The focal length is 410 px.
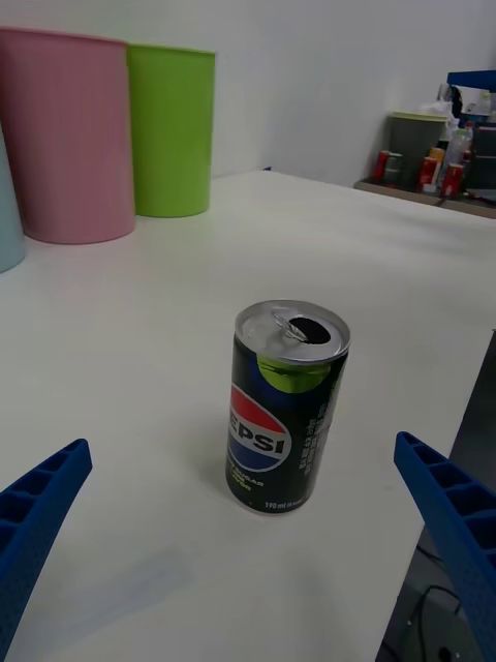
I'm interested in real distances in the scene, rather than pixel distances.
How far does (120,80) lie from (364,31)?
100.1 cm

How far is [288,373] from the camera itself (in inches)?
6.60

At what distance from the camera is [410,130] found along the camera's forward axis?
153.0cm

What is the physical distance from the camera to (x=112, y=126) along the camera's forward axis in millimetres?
475

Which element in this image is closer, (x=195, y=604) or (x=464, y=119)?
(x=195, y=604)

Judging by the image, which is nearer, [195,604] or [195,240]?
[195,604]

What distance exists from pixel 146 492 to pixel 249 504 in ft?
0.189

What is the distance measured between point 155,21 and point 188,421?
0.668m

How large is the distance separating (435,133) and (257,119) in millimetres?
947

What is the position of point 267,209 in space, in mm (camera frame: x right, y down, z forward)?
(36, -217, 713)

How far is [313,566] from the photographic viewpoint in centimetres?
19.5

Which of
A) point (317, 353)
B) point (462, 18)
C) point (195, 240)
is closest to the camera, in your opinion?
point (317, 353)

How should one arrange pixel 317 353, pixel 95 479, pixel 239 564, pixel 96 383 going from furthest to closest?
pixel 96 383, pixel 95 479, pixel 239 564, pixel 317 353

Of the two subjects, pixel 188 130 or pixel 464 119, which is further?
pixel 464 119

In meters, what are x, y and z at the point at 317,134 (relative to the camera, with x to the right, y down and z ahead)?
(0.203, -0.564, 1.150)

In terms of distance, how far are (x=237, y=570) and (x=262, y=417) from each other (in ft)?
0.250

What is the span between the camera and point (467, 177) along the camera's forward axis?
1.582m

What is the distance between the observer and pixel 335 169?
1318 millimetres

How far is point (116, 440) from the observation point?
253 mm

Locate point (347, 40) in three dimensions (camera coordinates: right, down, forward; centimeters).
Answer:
(27.4, -79.1, 109.0)

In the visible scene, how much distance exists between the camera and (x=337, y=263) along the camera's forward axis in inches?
20.64

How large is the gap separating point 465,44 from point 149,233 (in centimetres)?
214.9

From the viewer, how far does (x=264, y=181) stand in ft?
2.937
